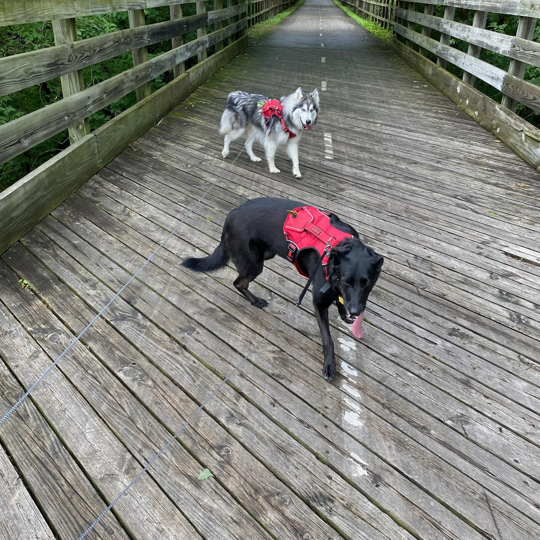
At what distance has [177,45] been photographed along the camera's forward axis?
303 inches

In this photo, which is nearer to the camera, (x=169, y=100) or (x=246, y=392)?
(x=246, y=392)

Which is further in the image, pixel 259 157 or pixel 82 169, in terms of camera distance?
pixel 259 157

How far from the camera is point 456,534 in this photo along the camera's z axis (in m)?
1.93

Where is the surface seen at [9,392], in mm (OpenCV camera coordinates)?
(-1467, 691, 2514)

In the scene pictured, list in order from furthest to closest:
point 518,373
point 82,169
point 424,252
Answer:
point 82,169
point 424,252
point 518,373

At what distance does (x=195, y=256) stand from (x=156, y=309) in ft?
2.43

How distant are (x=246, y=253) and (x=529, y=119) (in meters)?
8.93

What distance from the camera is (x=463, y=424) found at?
95.1 inches

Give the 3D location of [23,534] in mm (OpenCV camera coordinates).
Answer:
(-1044, 1122, 1892)

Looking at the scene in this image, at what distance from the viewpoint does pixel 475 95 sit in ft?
23.7

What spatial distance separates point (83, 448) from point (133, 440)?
9.6 inches

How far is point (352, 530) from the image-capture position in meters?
1.94

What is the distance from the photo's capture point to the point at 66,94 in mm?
4625

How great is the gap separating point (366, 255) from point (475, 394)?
3.51 ft

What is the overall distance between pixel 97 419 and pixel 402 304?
2.20 meters

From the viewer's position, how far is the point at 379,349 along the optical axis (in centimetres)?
292

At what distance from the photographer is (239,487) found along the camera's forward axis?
2.09m

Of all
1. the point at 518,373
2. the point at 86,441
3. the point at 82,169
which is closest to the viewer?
the point at 86,441

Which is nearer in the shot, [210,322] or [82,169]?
[210,322]

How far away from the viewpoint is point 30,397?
2.50 metres

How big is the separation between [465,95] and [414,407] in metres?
6.90

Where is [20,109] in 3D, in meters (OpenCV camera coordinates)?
(-3.38, -2.17, 6.04)
